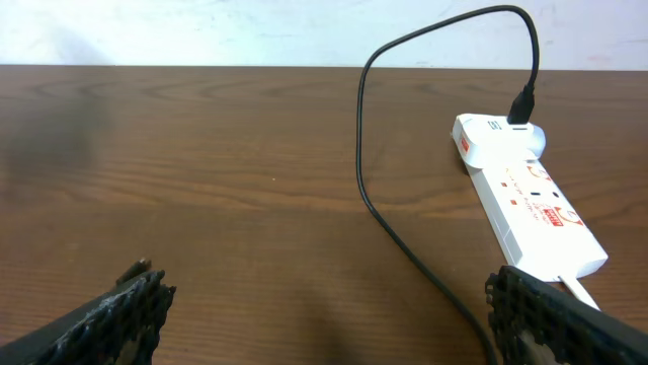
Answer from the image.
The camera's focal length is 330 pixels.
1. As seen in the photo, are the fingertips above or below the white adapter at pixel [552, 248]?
In the photo, the fingertips are below the white adapter at pixel [552, 248].
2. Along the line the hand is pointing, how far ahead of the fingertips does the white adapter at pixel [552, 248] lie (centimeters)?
12.1 cm in the pointing direction.
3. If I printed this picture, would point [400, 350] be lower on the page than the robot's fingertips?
Yes.
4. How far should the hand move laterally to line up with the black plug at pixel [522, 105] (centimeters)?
17.7 cm right, approximately.
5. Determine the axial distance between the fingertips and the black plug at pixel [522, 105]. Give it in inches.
Still 8.6 in.
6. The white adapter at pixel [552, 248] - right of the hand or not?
yes
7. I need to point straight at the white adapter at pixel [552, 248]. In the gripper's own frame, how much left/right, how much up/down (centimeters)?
Move the gripper 16.4 cm right and 6.9 cm down.
